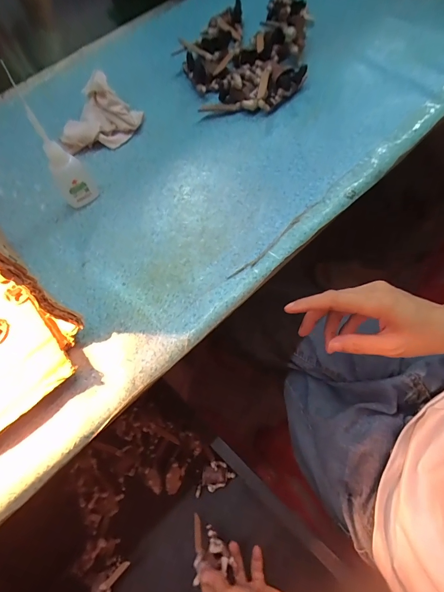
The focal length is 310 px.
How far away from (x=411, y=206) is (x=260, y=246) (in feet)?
1.763

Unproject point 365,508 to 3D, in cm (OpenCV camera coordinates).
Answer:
(16.4, 24.2, 35.8)

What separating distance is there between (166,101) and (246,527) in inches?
24.01

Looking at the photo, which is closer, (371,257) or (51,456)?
(51,456)

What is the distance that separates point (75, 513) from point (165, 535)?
0.136 meters

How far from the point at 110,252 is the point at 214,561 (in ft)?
1.348

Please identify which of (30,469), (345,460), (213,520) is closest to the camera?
(30,469)

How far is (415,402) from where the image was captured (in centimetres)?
39.3

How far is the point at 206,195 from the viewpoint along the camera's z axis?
1.039 feet

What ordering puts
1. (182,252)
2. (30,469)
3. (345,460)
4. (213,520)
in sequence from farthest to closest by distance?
(213,520) > (345,460) > (182,252) > (30,469)

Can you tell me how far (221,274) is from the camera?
281 mm

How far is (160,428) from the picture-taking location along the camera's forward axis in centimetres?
47.3

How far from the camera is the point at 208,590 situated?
1.244 ft

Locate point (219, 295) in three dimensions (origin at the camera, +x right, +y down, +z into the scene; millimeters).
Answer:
(-2, 0, 273)

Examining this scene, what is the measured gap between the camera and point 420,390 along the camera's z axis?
0.388 metres

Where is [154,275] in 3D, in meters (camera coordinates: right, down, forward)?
(-0.062, -0.019, 0.285)

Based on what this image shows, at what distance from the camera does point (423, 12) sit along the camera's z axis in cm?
40.4

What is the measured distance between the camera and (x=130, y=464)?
480mm

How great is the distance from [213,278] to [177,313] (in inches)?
1.76

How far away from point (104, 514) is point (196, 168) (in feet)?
1.606

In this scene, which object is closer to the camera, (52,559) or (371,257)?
(52,559)

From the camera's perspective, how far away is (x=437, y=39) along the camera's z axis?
0.529 m

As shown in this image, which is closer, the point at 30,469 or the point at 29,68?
the point at 30,469
